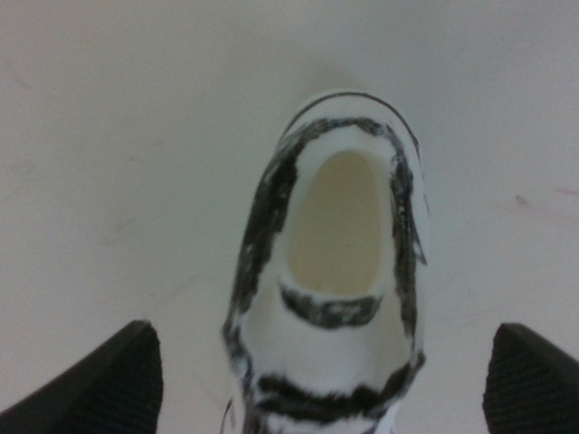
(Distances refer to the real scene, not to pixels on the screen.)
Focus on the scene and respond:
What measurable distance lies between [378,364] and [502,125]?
0.321 feet

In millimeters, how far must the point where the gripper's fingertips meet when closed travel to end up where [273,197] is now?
68

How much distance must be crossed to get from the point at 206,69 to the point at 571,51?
0.404 feet

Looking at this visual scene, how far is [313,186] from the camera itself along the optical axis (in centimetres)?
17.3

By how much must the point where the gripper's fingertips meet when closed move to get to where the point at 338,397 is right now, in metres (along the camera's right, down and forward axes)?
(0.004, 0.011, 0.010)

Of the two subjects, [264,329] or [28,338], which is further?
[28,338]

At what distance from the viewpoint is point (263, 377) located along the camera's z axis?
13.2 cm

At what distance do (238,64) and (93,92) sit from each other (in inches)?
2.11

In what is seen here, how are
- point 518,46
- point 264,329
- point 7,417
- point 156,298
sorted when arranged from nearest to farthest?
point 7,417 → point 264,329 → point 518,46 → point 156,298

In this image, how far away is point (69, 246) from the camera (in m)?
0.20

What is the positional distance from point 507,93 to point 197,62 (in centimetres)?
10.7

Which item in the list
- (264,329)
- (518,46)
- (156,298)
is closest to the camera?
(264,329)

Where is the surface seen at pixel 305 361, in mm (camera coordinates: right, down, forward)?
(4, 34, 130)

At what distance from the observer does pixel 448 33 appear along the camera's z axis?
0.604 ft

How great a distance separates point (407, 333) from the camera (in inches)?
7.36

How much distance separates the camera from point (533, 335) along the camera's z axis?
11.0cm

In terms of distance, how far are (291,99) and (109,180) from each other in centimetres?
7.3

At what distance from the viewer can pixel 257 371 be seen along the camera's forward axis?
0.13m

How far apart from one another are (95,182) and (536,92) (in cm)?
15.7

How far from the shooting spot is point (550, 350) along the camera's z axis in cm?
10.2

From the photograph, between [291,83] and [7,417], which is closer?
[7,417]

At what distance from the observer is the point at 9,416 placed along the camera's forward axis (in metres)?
0.08

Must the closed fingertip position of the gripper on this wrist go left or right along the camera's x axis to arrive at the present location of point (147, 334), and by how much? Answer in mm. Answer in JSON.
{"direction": "left", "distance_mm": 35}

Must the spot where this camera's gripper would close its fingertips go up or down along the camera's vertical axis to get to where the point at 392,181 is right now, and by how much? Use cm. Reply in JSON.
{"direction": "up", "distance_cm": 4.3}

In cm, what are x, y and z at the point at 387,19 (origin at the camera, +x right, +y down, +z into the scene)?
(3.3, -6.7, 18.6)

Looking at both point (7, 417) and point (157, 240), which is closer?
point (7, 417)

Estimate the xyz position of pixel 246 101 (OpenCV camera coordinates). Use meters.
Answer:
(-0.015, -0.041, 0.194)
